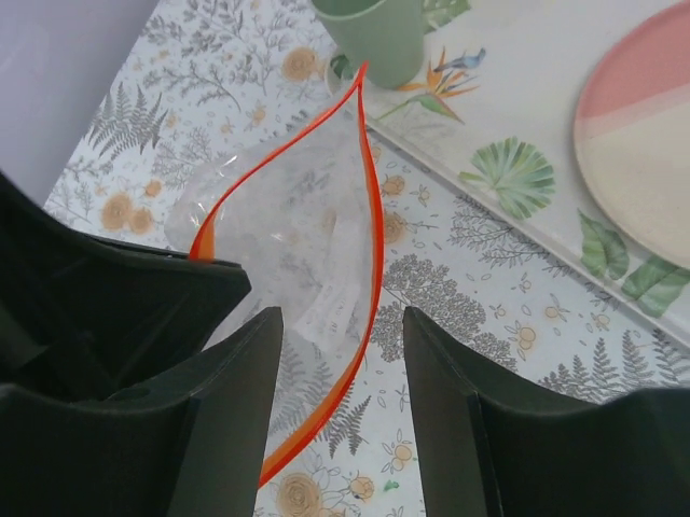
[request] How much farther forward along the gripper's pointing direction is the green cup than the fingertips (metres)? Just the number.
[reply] 0.245
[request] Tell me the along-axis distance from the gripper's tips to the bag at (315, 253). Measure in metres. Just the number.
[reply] 0.173
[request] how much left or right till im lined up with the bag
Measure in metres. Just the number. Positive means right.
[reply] -0.027
